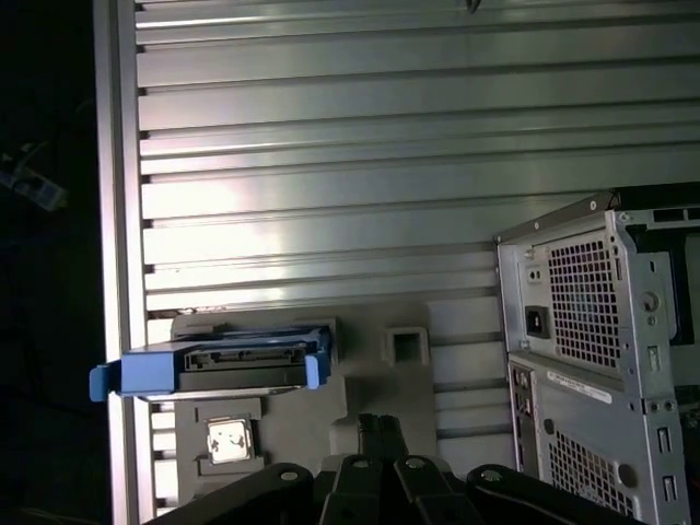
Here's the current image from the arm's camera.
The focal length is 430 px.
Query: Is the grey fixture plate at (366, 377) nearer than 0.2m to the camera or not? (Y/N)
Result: N.
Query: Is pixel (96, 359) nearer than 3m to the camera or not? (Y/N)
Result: Y.
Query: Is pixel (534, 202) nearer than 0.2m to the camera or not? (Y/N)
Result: N.
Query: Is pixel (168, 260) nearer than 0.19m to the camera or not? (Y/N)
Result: N.
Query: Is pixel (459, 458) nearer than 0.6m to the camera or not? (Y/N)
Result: Y.
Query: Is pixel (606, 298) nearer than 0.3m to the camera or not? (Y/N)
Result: Y.
